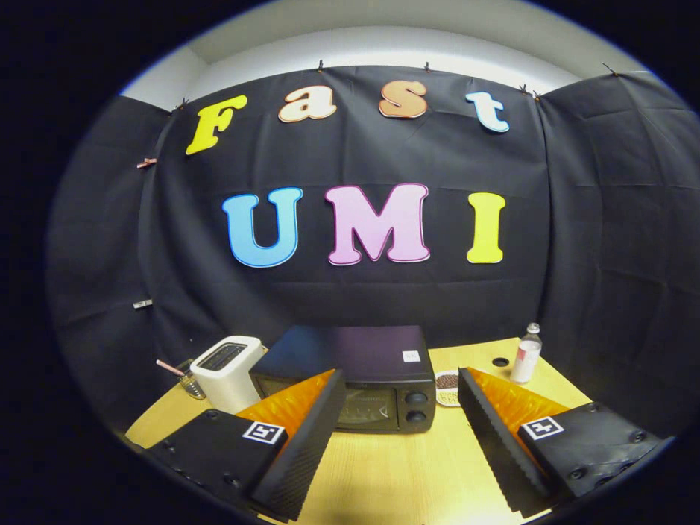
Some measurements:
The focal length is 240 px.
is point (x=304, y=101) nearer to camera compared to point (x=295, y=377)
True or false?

False

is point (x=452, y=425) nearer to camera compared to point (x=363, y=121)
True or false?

True

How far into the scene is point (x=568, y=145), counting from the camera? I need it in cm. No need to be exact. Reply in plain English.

From the viewpoint of this photo, point (x=568, y=145) is 62 cm away.

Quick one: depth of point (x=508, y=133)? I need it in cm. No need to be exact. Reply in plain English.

Looking through the camera, point (x=508, y=133) is about 79 cm away.

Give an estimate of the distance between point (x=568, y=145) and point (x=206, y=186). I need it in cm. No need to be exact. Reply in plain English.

In the real scene, point (x=568, y=145) and point (x=206, y=186) are separated by 159 cm, point to point.

